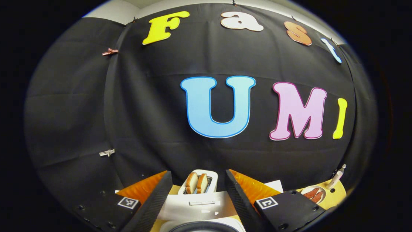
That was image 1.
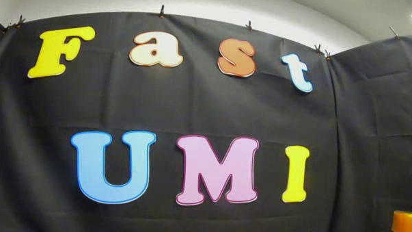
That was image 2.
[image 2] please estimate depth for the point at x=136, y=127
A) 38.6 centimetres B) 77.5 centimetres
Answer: B
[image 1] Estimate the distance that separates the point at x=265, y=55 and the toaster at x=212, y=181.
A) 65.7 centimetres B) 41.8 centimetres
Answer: A
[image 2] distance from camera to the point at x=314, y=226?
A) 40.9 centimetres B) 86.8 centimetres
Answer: B
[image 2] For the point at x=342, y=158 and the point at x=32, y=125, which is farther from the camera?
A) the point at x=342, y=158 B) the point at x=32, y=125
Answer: A
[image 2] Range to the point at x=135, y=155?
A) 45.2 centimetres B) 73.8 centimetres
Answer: B
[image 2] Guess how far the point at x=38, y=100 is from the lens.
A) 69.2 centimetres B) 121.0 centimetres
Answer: A
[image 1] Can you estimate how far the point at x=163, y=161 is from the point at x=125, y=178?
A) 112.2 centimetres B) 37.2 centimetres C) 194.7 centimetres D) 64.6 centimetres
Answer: B
